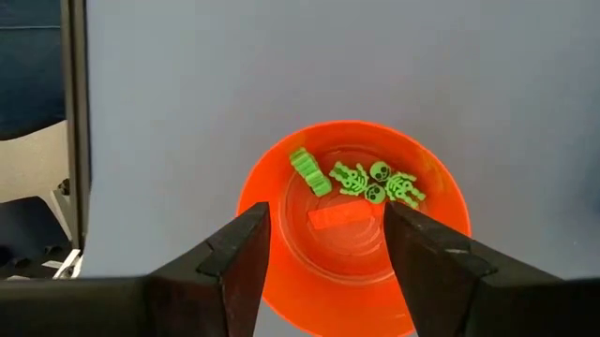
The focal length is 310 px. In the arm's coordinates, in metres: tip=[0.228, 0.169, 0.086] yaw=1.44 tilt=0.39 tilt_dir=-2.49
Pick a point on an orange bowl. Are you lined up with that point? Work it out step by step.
Orange bowl: at (356, 225)
Spot straight below the gripper: (351, 187)
Gap right in the picture ≈ 0.002 m
Gap up in the picture ≈ -0.026 m
Picture right, in the arm's axes = (cos(yaw), sin(yaw)) = (cos(1.44), sin(1.44)) = (0.130, 0.991)
Picture up, in the arm's axes = (-sin(yaw), cos(yaw)) = (-0.991, 0.130)
Move = gap right × picture right + gap up × picture up = 0.002 × (0.130, 0.991) + (-0.026) × (-0.991, 0.130) = (0.026, -0.001) m
New position = tip + move = (0.228, 0.169) + (0.026, -0.001) = (0.254, 0.168) m
Length of the move = √(0.026² + (-0.001)²) = 0.026 m
Lined up (within 0.02 m)? 0.026 ≥ 0.02, so no
